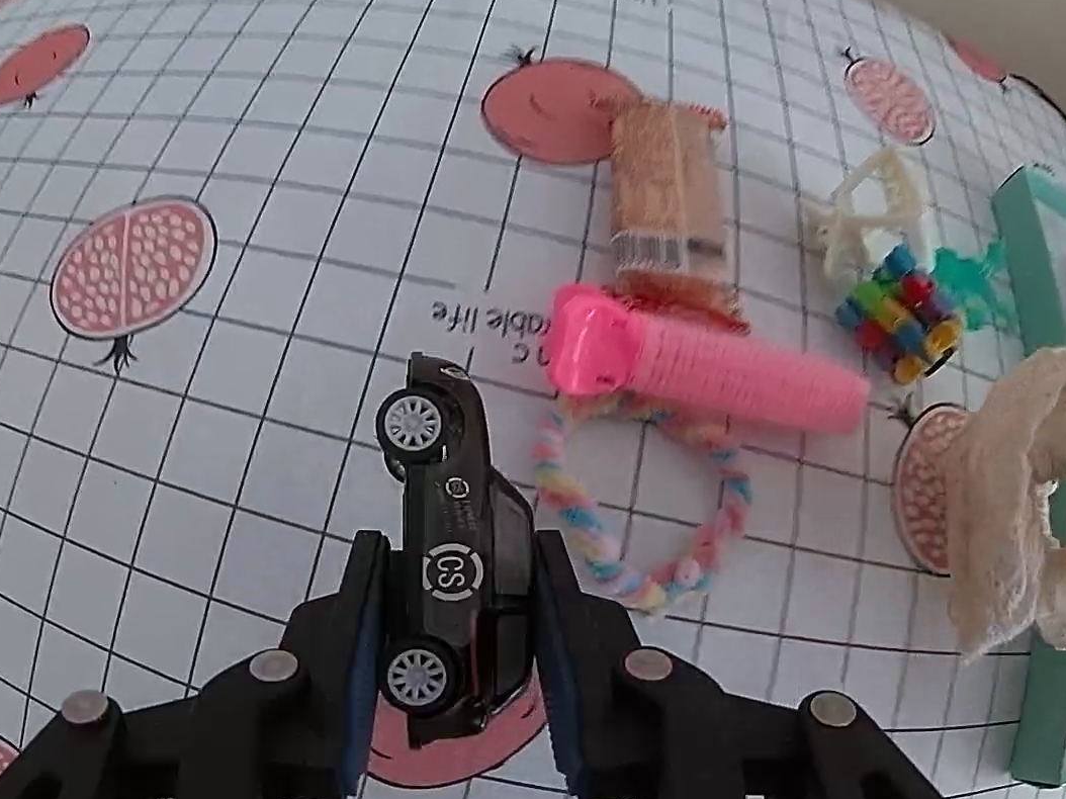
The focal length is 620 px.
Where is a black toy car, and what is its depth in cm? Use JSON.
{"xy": [456, 642], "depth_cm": 9.5}
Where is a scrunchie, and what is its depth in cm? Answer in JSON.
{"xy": [647, 592], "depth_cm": 17.1}
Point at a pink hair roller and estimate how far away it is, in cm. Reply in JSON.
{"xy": [603, 346], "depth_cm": 16.4}
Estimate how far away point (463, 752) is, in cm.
15.5
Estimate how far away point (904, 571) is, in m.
0.169
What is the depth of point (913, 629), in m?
0.162
